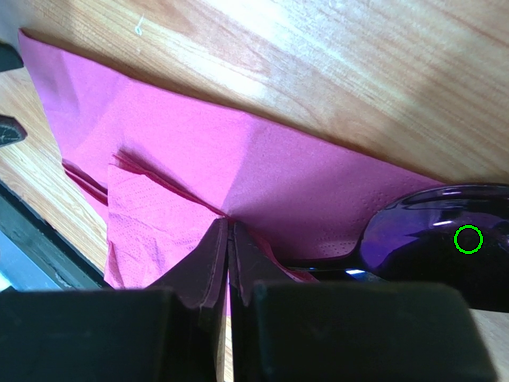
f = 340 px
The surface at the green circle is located 9.0 cm from the end effector's fingertips.
